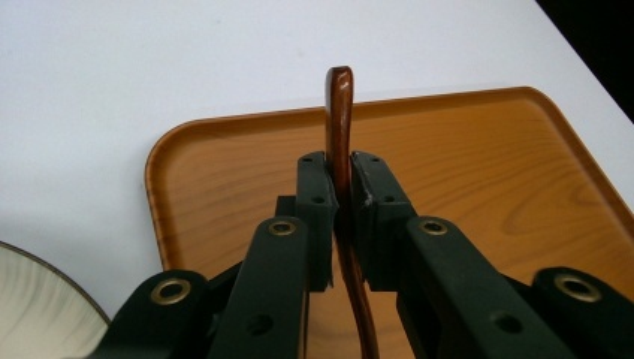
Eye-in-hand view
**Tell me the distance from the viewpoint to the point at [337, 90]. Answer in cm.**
8 cm.

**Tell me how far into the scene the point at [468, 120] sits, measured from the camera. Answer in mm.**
282 mm.

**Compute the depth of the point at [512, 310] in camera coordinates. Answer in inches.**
2 in.

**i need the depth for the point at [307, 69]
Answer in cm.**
24 cm.

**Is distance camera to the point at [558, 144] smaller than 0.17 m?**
Nope.

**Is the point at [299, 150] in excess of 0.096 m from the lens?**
Yep.

